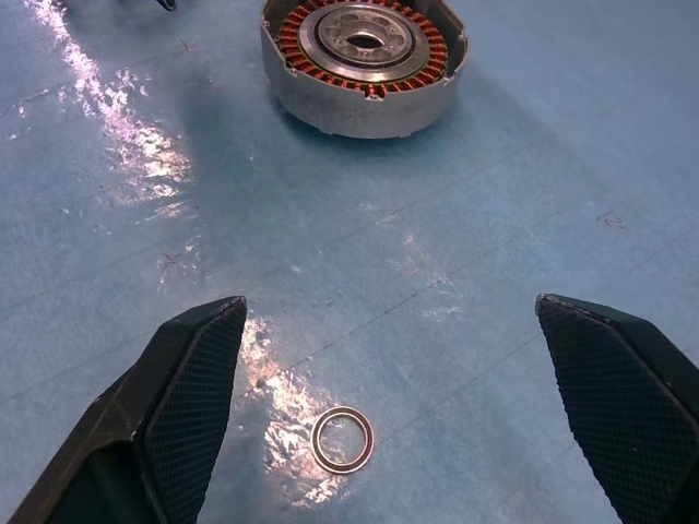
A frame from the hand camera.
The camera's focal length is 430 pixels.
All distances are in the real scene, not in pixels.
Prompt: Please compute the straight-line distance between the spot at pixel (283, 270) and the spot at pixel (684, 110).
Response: 255 mm

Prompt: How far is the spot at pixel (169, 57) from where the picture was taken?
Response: 227 mm

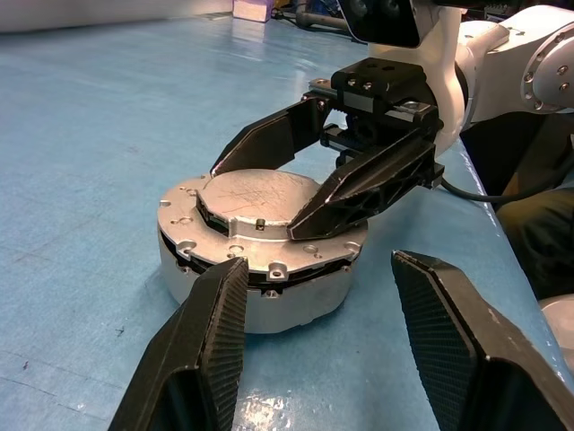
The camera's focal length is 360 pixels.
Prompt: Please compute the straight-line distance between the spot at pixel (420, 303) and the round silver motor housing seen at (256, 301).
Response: 59 mm

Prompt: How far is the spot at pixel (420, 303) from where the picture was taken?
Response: 87 mm

